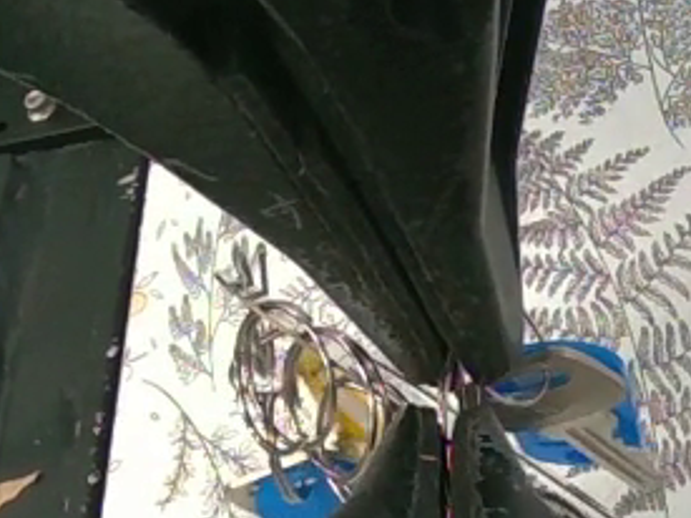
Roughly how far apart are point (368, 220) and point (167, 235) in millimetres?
323

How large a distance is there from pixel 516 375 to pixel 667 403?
0.623 feet

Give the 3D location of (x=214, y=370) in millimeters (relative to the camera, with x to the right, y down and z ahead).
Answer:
(-45, 40, 391)

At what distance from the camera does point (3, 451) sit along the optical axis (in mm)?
400

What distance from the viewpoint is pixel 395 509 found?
4.00 inches

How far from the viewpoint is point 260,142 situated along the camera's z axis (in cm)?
10.3

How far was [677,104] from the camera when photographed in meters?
0.388

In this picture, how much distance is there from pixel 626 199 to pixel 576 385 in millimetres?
227

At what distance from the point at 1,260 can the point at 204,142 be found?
36.7cm

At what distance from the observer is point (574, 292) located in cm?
36.1

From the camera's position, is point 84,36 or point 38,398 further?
point 38,398

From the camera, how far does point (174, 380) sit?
39.4 cm

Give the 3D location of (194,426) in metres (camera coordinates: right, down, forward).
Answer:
(-0.051, 0.058, 0.381)

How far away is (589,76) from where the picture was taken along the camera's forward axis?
40.8 cm

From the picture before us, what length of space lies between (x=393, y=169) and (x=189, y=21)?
0.088 feet

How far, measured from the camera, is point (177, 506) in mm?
366

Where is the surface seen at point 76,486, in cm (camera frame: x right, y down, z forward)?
(-9.1, 7.9, 38.3)

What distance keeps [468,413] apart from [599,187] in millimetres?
260

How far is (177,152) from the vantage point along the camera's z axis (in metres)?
0.106
